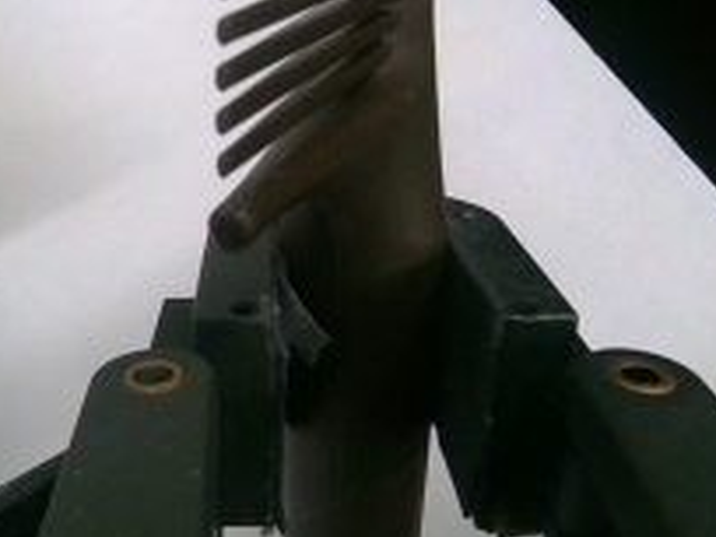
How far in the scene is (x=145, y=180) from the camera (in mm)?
236

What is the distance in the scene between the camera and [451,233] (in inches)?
3.76

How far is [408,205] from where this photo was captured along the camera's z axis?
8.7 cm

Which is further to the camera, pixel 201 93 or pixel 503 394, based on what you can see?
pixel 201 93

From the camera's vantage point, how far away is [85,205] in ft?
0.726

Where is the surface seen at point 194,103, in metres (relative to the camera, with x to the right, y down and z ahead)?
(-0.057, -0.058, 0.260)

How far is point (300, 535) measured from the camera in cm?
10.1

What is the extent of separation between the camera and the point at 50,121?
22.7 centimetres

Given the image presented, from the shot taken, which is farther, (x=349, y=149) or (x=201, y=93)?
(x=201, y=93)

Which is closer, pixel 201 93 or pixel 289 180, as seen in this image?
pixel 289 180

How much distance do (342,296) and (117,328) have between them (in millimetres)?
140

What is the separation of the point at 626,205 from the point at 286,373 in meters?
0.314

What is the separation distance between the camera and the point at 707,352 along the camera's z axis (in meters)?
0.348

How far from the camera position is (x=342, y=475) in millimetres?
97

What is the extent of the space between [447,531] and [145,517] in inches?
7.95

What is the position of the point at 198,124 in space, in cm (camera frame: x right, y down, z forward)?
(-5.5, -4.9, 25.6)

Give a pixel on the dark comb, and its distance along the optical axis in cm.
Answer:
(370, 145), 8.4 cm
